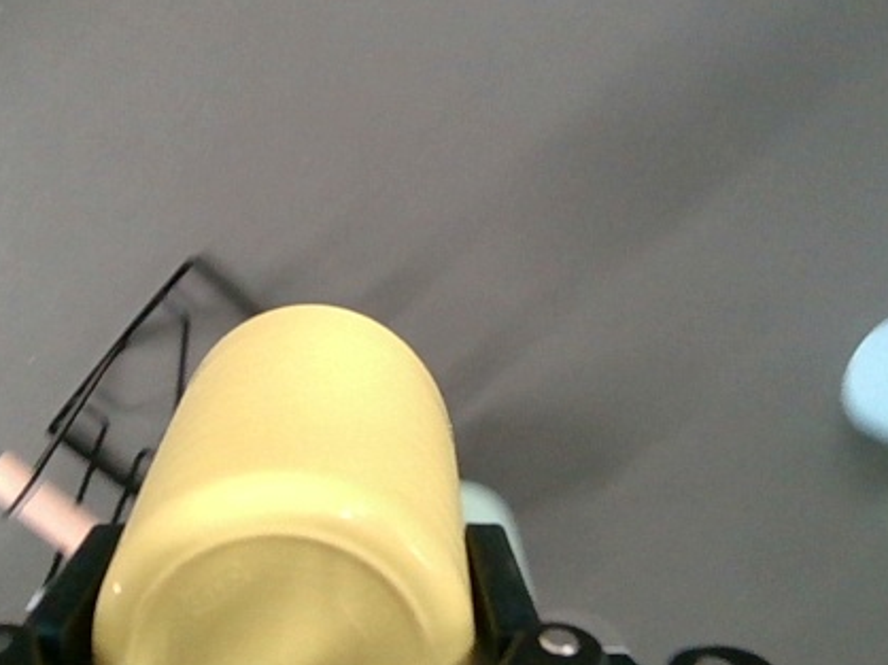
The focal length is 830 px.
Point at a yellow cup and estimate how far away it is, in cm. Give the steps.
Pixel: (283, 636)
Endpoints: (117, 548), (464, 548)
Span in pixels = 464 - 117 = 347 px
Actual span ≈ 5.3 cm
Distance = focal length · actual span / span in pixels = 830 · 5.3 / 347 = 12.7 cm
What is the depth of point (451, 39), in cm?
43.2
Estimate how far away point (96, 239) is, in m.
0.448
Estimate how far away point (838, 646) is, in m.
0.534
